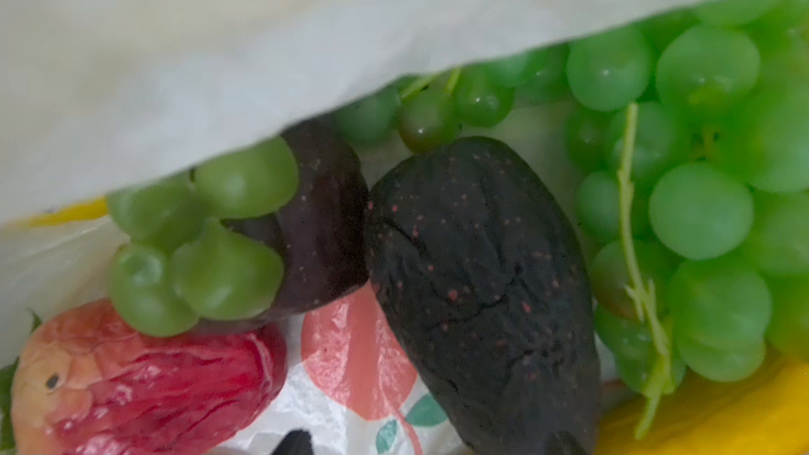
**After turning the image 90 degrees clockwise, is the banana above or below the dark avocado? Return JSON.**
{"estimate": "below"}

**Suppose each object is pasted where the other one was. Is the green grapes at (x=736, y=190) now to the left or right of the strawberry at (x=130, y=409)? Return JSON.**
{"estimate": "left"}

**In a top-to-bottom list of what's in the photo, would the dark avocado be placed ahead of the banana? Return JSON.**
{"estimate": "yes"}

**If this photo were printed as a transparency, would the green grapes at (x=736, y=190) appear on the left or right when viewed face-up? Return JSON.**
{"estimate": "right"}

